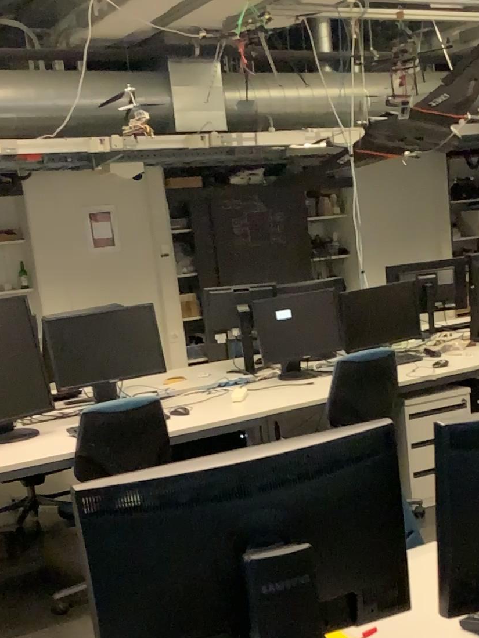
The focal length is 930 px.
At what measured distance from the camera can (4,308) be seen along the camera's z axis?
430cm

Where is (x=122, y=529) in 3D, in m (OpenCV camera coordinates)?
(-0.18, 0.32, 1.40)

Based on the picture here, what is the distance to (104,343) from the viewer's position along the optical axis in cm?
461

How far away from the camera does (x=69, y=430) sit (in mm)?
4128

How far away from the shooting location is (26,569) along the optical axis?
4.25 metres

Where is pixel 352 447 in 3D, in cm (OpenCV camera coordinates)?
(19, 22, 154)

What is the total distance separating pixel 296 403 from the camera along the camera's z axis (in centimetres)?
462

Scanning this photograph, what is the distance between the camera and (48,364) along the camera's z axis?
178 inches

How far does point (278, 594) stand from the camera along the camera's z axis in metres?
1.37

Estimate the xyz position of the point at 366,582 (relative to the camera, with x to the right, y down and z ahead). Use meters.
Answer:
(0.22, 0.46, 1.56)

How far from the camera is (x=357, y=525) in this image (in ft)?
5.04

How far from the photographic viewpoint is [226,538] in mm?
1448
